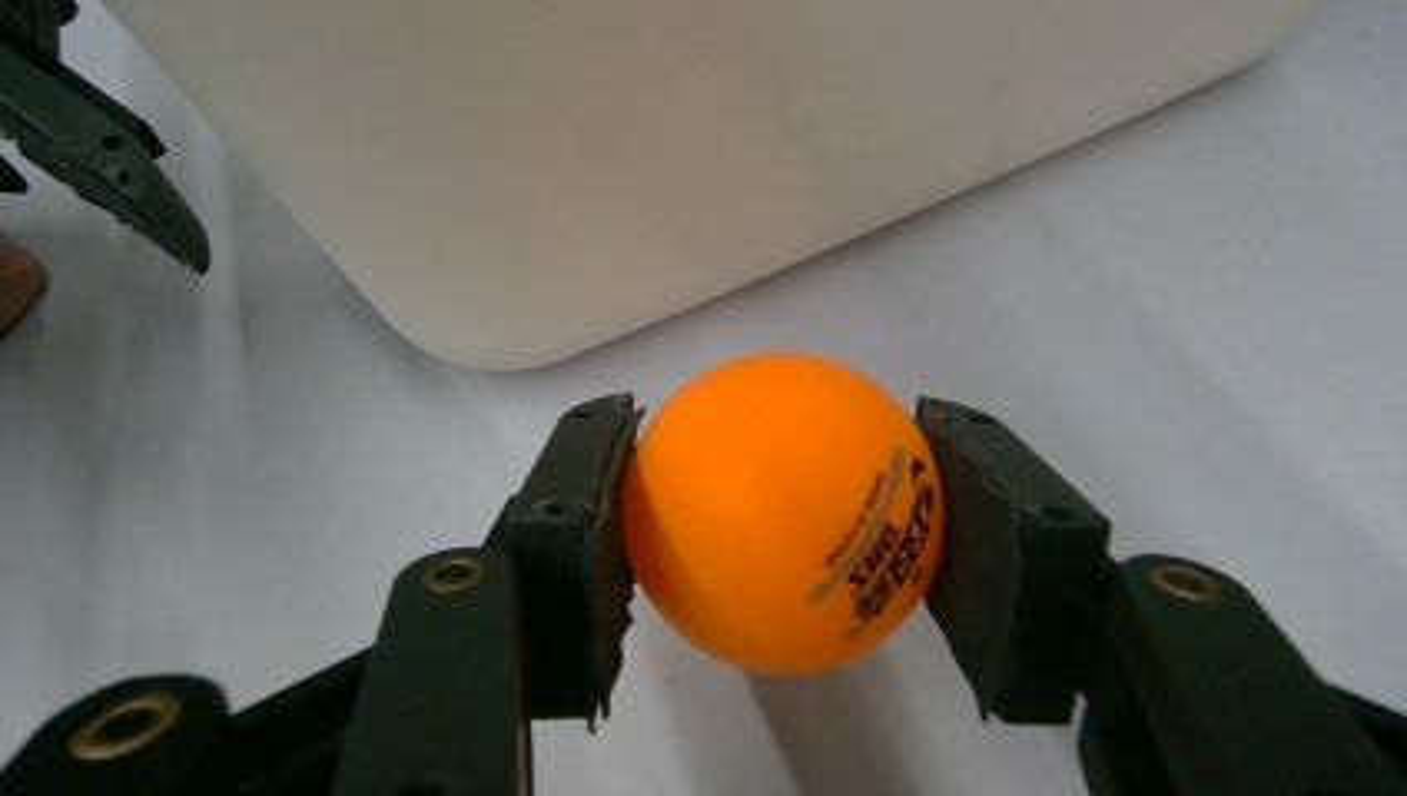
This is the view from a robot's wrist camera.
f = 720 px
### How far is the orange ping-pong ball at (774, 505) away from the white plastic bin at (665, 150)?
It comes to 8.2 centimeters.

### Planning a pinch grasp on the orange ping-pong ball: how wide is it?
I'd say 3.3 centimeters.

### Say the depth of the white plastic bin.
It's 12.6 centimeters away.

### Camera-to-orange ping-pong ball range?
It's roughly 6.4 centimeters from the lens.

